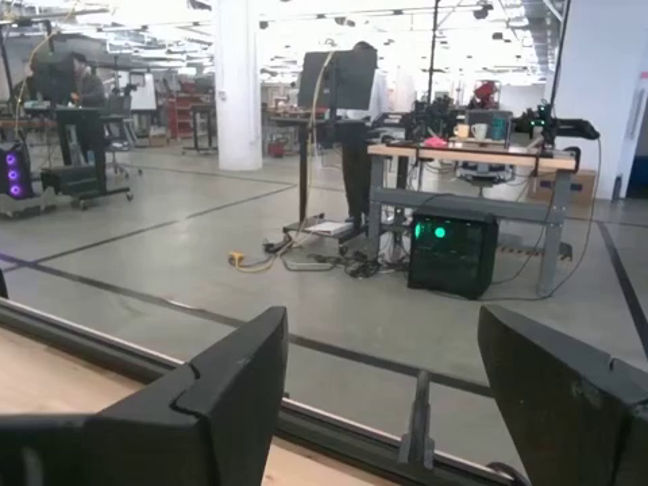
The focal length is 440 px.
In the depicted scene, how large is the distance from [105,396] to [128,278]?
258.9 cm

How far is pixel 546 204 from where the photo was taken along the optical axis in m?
2.518

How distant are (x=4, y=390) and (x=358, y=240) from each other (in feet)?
10.131

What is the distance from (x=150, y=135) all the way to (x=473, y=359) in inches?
194.06

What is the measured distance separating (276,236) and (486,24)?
10.023ft

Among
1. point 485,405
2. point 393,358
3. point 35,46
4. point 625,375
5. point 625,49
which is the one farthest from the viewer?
point 625,49

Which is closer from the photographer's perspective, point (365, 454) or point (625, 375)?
point (625, 375)

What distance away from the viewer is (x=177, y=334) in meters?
2.160

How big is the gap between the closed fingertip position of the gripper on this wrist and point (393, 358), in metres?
1.949

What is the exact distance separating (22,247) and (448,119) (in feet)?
10.736

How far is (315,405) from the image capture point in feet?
5.435

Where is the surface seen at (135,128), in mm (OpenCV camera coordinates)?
(-2307, -1398, 5459)

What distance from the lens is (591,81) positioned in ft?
16.386

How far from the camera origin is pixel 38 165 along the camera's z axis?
4402 millimetres

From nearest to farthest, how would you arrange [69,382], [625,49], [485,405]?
1. [69,382]
2. [485,405]
3. [625,49]

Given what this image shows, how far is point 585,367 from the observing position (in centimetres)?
6.9

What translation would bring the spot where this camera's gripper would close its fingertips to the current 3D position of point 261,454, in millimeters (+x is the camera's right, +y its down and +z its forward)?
(-27, 21, -25)

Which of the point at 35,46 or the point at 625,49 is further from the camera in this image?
the point at 625,49

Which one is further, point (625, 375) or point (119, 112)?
point (119, 112)

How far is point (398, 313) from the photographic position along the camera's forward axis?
239.1cm

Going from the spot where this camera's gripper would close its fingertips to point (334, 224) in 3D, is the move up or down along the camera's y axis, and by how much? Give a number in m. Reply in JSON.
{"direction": "up", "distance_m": 0.165}

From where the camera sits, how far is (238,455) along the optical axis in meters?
0.071

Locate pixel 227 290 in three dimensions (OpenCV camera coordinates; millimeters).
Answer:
(-571, 286, 2631)

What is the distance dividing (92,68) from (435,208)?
3892 mm

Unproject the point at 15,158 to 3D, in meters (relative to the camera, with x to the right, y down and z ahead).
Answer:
(-2.708, -0.740, 3.931)

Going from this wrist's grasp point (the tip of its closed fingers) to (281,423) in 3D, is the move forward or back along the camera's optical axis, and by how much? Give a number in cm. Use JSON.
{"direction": "forward", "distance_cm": 24.1}

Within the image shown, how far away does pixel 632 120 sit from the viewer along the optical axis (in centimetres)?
503.3
